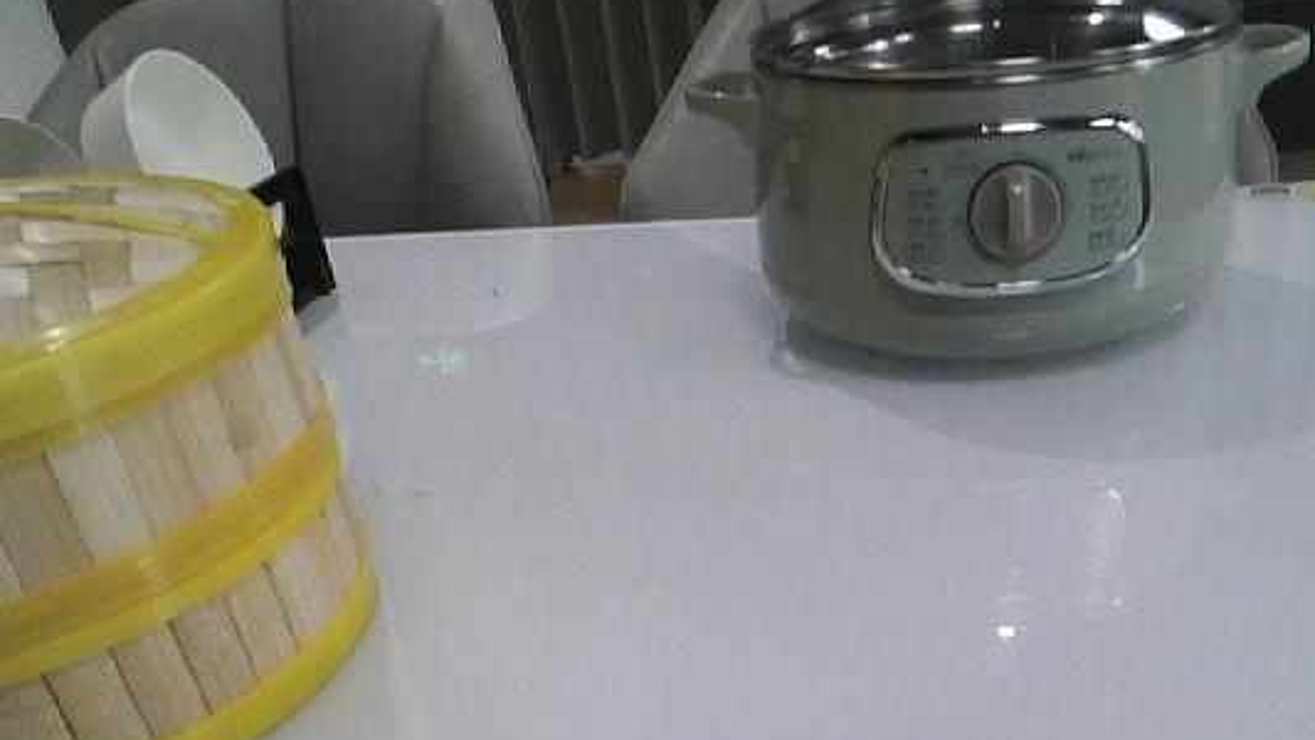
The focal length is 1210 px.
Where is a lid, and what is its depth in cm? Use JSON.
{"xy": [891, 33], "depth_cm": 62.5}
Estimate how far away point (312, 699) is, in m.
0.417
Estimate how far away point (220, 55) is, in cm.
98.1
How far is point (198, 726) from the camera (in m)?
0.384
